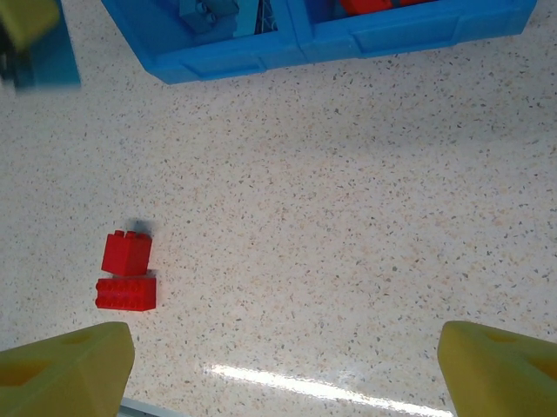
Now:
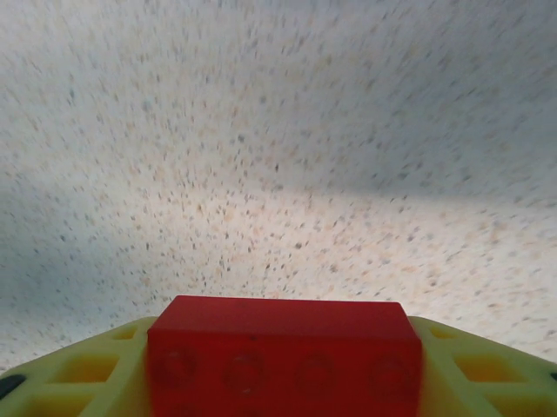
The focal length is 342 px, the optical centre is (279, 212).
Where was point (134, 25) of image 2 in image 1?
[120, 97]
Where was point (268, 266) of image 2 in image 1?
[173, 233]
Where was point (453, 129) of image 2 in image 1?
[266, 156]
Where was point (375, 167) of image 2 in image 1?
[228, 177]
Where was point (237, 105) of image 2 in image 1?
[165, 142]
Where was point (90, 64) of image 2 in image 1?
[96, 118]
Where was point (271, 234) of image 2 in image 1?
[176, 215]
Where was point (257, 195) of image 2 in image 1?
[170, 192]
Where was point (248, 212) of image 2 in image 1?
[165, 202]
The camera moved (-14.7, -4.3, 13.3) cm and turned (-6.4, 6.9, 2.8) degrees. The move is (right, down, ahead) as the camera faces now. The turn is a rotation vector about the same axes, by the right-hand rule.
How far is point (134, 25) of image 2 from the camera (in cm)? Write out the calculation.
Match in image 1: (120, 97)
Lens distortion: small
With the camera's turn undone = (120, 97) rotated by (6.4, -6.9, -2.8) degrees = (50, 53)
Parallax in x = 50 - 134 = -84 px
Pixels from centre = 50 - 279 = -229 px
Depth = (focal length * move right - pixels from centre * move ahead) / parallax = (342 * (-14.7) - (-229) * 13.3) / (-84) = (-5027.4 - (-3045.7)) / (-84) = -1981.7 / (-84) = 23.6 cm
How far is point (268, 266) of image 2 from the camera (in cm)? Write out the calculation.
Match in image 1: (173, 233)
Lens distortion: small
With the camera's turn undone = (173, 233) rotated by (6.4, -6.9, -2.8) degrees = (126, 201)
Parallax in x = 126 - 268 = -142 px
Pixels from centre = 126 - 279 = -153 px
Depth = (focal length * move right - pixels from centre * move ahead) / parallax = (342 * (-14.7) - (-153) * 13.3) / (-142) = (-5027.4 - (-2034.9)) / (-142) = -2992.5 / (-142) = 21.1 cm
